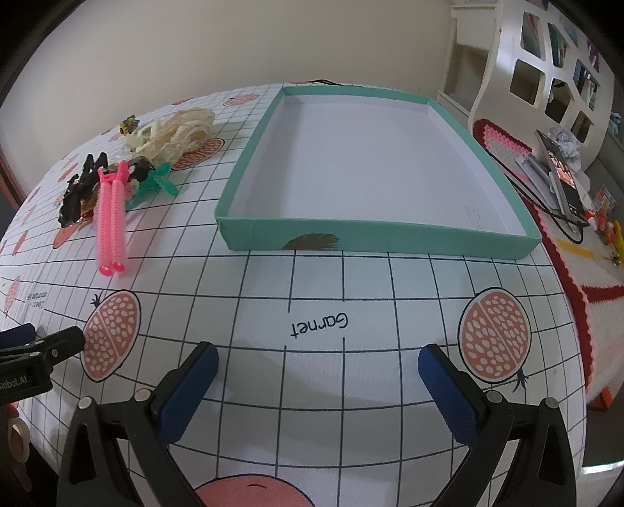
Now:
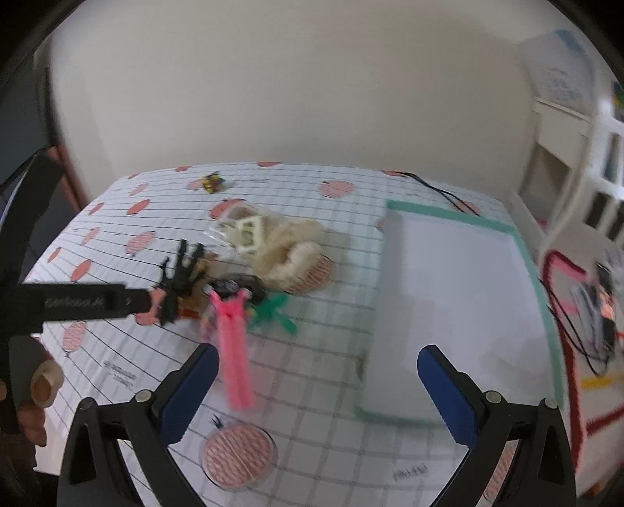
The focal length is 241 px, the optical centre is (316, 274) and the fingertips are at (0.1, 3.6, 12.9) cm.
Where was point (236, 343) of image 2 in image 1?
[112, 204]
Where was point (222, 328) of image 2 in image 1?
[101, 194]
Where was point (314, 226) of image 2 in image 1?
[203, 111]
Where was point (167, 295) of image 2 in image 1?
[69, 194]
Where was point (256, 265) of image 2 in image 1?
[146, 152]
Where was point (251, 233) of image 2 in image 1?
[149, 134]
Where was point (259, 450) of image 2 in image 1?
[127, 318]
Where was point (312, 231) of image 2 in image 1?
[200, 115]
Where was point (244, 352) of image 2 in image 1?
[119, 212]
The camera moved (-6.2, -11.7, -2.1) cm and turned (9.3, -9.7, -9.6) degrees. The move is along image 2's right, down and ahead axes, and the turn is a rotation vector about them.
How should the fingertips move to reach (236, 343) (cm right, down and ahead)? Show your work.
Match in image 1: (112, 204)
Lens distortion: too large to triangulate
Depth by eye ≈ 19.0 cm
Right of the camera ≈ -6.8 cm
Down from the camera ≈ 5.8 cm
From the fingertips = (right, down, depth) - fingertips = (-6.8, 5.8, 19.0) - (0.1, 3.6, 12.9) = (-6.9, 2.2, 6.1) cm
If I closed now, would that point be between the fingertips? no
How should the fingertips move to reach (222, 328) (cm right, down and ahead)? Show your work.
Match in image 1: (101, 194)
Lens distortion: too large to triangulate
Depth by eye ≈ 19.3 cm
Right of the camera ≈ -8.1 cm
Down from the camera ≈ 4.7 cm
From the fingertips = (right, down, depth) - fingertips = (-8.1, 4.7, 19.3) - (0.1, 3.6, 12.9) = (-8.2, 1.1, 6.4) cm
If I closed now, would that point be between the fingertips? no
